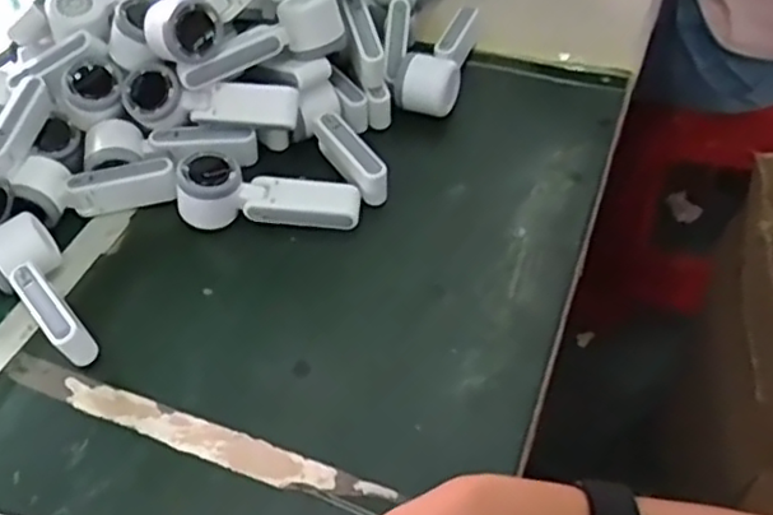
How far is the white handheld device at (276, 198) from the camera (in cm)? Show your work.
Opposite edges: (175, 191), (359, 191)
Actual size: about 16.6 cm
Size in the image = 359 - 175 = 184 px
Focal length: about 760 px
Depth = focal length * actual size / size in the image = 760 * 16.6 / 184 = 68.6 cm
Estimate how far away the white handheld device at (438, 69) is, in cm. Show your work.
Opposite edges: (477, 9), (397, 105)
Actual size: about 13.2 cm
Size in the image = sqrt((477 - 397)^2 + (105 - 9)^2) = 125 px
Depth = focal length * actual size / size in the image = 760 * 13.2 / 125 = 80.3 cm
